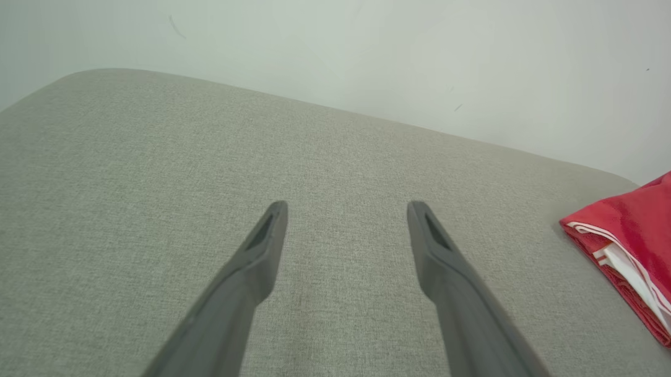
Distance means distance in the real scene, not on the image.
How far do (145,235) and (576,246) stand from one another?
16.21 inches

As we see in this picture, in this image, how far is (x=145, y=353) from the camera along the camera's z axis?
6.58 inches

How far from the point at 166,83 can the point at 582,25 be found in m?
0.730

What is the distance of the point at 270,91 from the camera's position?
1.955ft

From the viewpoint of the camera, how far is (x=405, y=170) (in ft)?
1.123

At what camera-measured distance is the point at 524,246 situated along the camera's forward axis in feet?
0.965

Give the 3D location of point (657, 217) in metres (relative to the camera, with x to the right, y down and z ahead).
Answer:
(0.333, 0.031, 0.288)

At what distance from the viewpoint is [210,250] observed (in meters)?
0.215

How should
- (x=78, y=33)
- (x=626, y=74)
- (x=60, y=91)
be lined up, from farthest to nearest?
1. (x=626, y=74)
2. (x=78, y=33)
3. (x=60, y=91)

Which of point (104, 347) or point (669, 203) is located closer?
point (104, 347)

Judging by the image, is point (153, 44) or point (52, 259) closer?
point (52, 259)

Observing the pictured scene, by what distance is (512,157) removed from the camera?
1.535 feet

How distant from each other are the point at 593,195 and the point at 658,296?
0.214 meters

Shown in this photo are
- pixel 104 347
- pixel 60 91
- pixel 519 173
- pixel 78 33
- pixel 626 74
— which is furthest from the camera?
pixel 626 74

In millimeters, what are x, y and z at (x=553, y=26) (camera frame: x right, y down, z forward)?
(412, -307, 533)

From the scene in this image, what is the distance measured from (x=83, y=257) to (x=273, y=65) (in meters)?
0.466

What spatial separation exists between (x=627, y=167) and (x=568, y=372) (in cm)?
83.0

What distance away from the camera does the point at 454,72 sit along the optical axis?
584mm

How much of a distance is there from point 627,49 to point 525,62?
22.1 centimetres

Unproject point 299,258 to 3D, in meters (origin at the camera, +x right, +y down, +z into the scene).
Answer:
(-0.027, 0.052, 0.227)

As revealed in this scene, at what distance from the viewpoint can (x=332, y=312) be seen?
205 millimetres

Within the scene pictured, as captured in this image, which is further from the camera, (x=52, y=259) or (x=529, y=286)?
(x=529, y=286)

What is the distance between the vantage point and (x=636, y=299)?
276 mm
